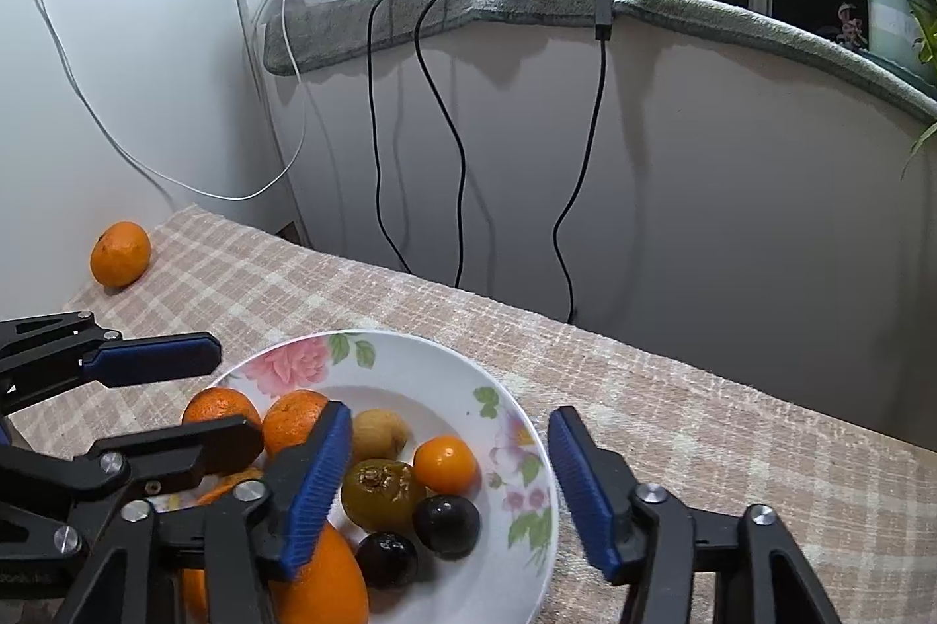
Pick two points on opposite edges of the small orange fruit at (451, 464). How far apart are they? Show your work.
Real size ≈ 2.4 cm
Edges: (413, 464), (478, 464)
Size in pixels = 478 - 413 = 65 px
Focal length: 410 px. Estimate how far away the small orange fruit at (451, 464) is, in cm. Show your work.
Depth = focal length × real size / size in pixels = 410 × 2.4 / 65 = 15.1 cm
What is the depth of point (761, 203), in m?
0.26
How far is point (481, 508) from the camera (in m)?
0.14
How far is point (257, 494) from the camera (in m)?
0.07
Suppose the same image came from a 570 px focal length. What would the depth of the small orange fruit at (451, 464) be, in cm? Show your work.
Depth = focal length × real size / size in pixels = 570 × 2.4 / 65 = 21.0 cm
